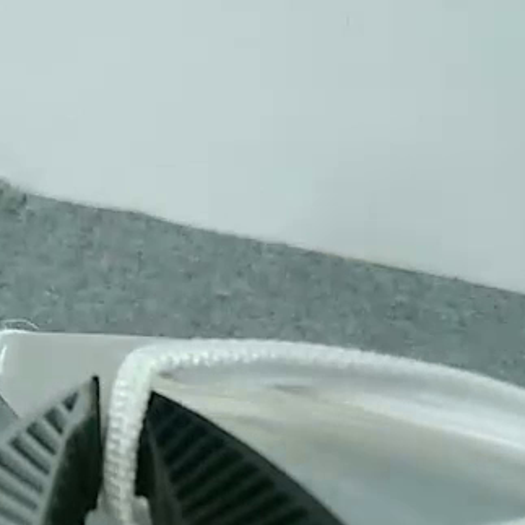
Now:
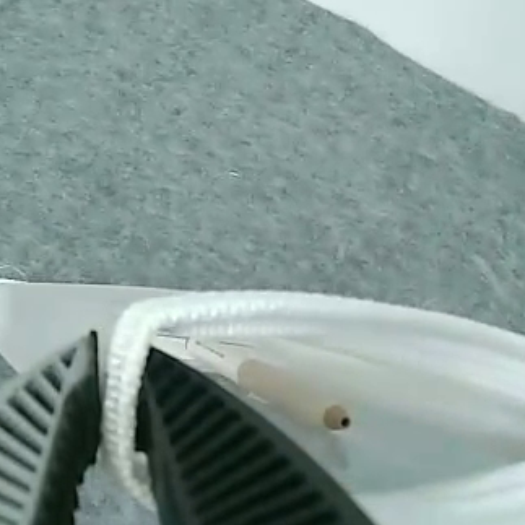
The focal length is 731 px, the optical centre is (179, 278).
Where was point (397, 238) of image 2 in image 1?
hidden
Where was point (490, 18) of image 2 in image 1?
[232, 179]
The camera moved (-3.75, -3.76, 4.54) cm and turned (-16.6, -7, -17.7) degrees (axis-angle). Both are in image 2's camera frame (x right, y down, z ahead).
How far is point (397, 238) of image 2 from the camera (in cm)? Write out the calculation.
In image 1: hidden, so can't triangulate
Estimated depth ≈ 37.5 cm
